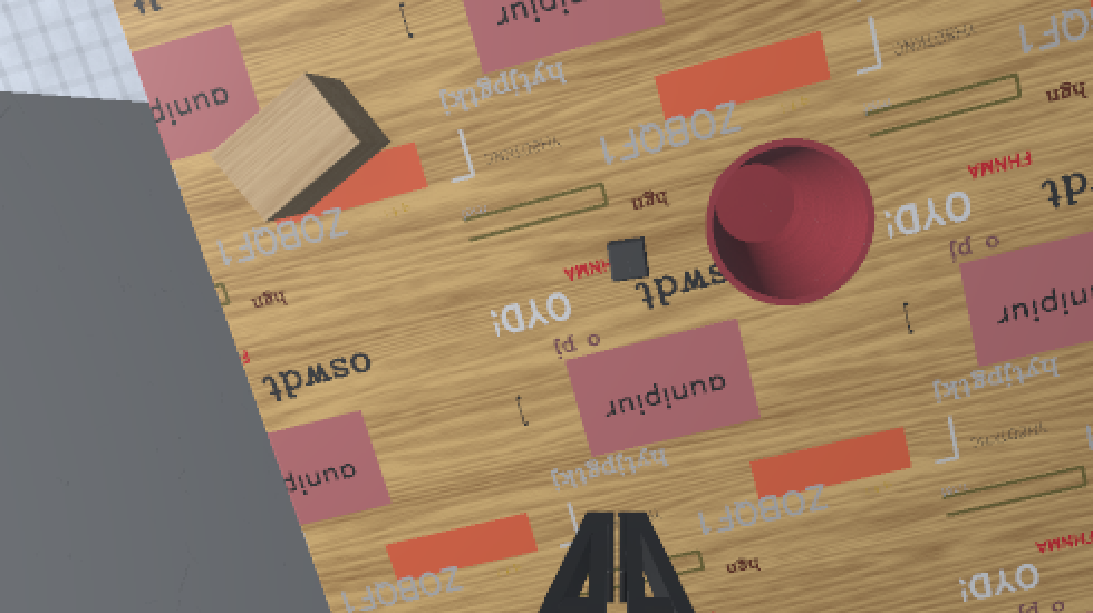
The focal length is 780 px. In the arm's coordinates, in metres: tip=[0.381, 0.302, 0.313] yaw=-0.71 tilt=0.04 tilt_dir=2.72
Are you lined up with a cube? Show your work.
Cube: at (627, 259)
Going straight down, the gripper lands at: (634, 278)
Error right in the image ≈ -0.003 m
Error up in the image ≈ 0.009 m
Image right, in the arm's axes = (cos(yaw), sin(yaw)) = (cos(-0.71), sin(-0.71)) = (0.758, -0.652)
Image up, in the arm's axes = (-sin(yaw), cos(yaw)) = (0.652, 0.758)
Move = error right * image right + error up * image up = -0.003 * (0.758, -0.652) + 0.009 * (0.652, 0.758) = (0.004, 0.009) m
Goal = tip + move = (0.381, 0.302) + (0.004, 0.009) = (0.385, 0.311) m
Length of the move = sqrt(0.004^2 + 0.009^2) = 0.010 m
Lined up (within 0.02 m)? 0.010 < 0.02, so yes
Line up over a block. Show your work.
Block: at (300, 148)
Going straight down, the gripper lands at: (634, 278)
Error right in the image ≈ -0.158 m
Error up in the image ≈ 0.066 m
Image right, in the arm's axes = (cos(yaw), sin(yaw)) = (cos(-0.71), sin(-0.71)) = (0.758, -0.652)
Image up, in the arm's axes = (-sin(yaw), cos(yaw)) = (0.652, 0.758)
Move = error right * image right + error up * image up = -0.158 * (0.758, -0.652) + 0.066 * (0.652, 0.758) = (-0.077, 0.153) m
Goal = tip + move = (0.381, 0.302) + (-0.077, 0.153) = (0.304, 0.455) m
Length of the move = sqrt((-0.077)^2 + 0.153^2) = 0.171 m
Already lined up (within 0.02 m)? 0.171 >= 0.02, so no
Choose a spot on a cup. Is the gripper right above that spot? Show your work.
Cup: at (790, 221)
Going straight down, the gripper lands at: (634, 278)
Error right in the image ≈ 0.081 m
Error up in the image ≈ 0.029 m
Image right, in the arm's axes = (cos(yaw), sin(yaw)) = (cos(-0.71), sin(-0.71)) = (0.758, -0.652)
Image up, in the arm's axes = (-sin(yaw), cos(yaw)) = (0.652, 0.758)
Move = error right * image right + error up * image up = 0.081 * (0.758, -0.652) + 0.029 * (0.652, 0.758) = (0.080, -0.031) m
Goal = tip + move = (0.381, 0.302) + (0.080, -0.031) = (0.461, 0.271) m
Length of the move = sqrt(0.080^2 + (-0.031)^2) = 0.086 m
Lined up (within 0.02 m)? 0.086 >= 0.02, so no
